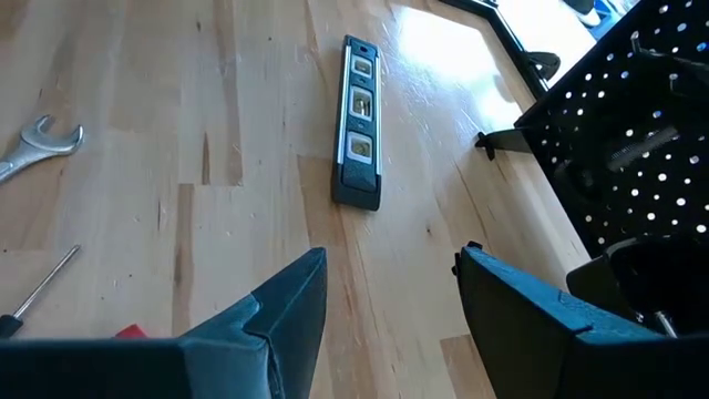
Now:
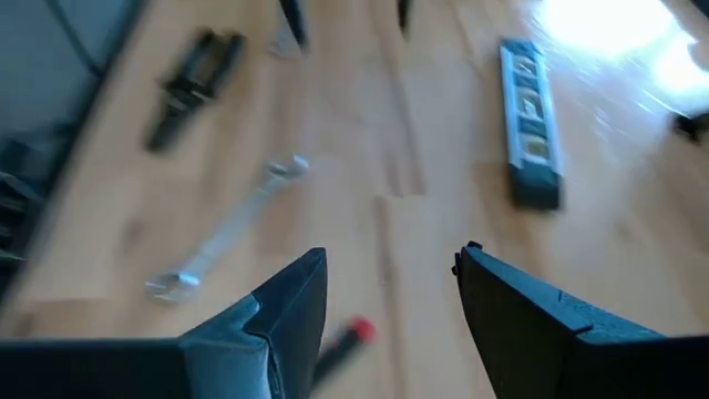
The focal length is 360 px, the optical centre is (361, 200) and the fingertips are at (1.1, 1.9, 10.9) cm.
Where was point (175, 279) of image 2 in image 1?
out of view
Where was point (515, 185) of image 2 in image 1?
[338, 183]
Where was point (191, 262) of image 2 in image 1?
out of view
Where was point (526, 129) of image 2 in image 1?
[356, 128]
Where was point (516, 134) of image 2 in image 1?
[345, 132]
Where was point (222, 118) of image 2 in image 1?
out of view
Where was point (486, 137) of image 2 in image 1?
[317, 132]
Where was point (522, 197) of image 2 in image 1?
[344, 196]
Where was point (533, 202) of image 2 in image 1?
[354, 201]
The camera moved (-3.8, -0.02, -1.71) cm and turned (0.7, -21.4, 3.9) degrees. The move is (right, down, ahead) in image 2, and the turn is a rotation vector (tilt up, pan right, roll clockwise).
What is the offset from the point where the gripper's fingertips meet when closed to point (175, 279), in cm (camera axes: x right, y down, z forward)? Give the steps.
In image 1: out of view, so can't triangulate
Estimated depth ≈ 23.3 cm
Right of the camera ≈ -12.2 cm
Down from the camera ≈ 5.2 cm
From the fingertips = (right, down, depth) − fingertips = (-12.2, 5.2, 23.3) − (1.1, 1.9, 10.9) = (-13.3, 3.3, 12.4) cm
Is that point where the fingertips would close? no
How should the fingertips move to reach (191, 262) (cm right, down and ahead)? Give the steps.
In image 1: out of view, so can't triangulate
Estimated depth ≈ 24.0 cm
Right of the camera ≈ -11.5 cm
Down from the camera ≈ 4.2 cm
From the fingertips = (right, down, depth) − fingertips = (-11.5, 4.2, 24.0) − (1.1, 1.9, 10.9) = (-12.6, 2.3, 13.1) cm
Is that point where the fingertips would close? no
